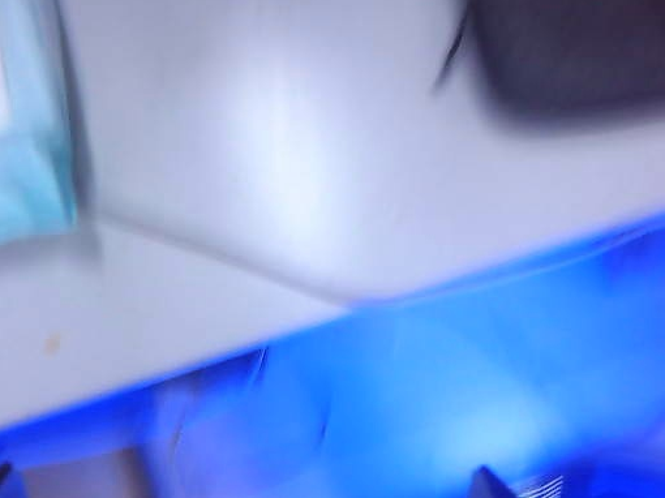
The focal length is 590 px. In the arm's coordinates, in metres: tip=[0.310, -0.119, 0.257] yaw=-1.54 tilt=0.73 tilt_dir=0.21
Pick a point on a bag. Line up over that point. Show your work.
Bag: pixel (590, 13)
Going straight down, the gripper lands at: (345, 395)
Offset right in the picture ≈ 0.129 m
Offset up in the picture ≈ 0.203 m
Picture right, in the arm's axes = (cos(yaw), sin(yaw)) = (cos(-1.54), sin(-1.54)) = (0.031, -1.000)
Picture up, in the arm's axes = (-sin(yaw), cos(yaw)) = (1.000, 0.031)
Move = offset right × picture right + offset up × picture up = 0.129 × (0.031, -1.000) + 0.203 × (1.000, 0.031) = (0.207, -0.123) m
Goal = tip + move = (0.310, -0.119) + (0.207, -0.123) = (0.517, -0.242) m
Distance to move = √(0.207² + (-0.123)²) = 0.241 m
Already lined up (within 0.02 m)? 0.241 ≥ 0.02, so no
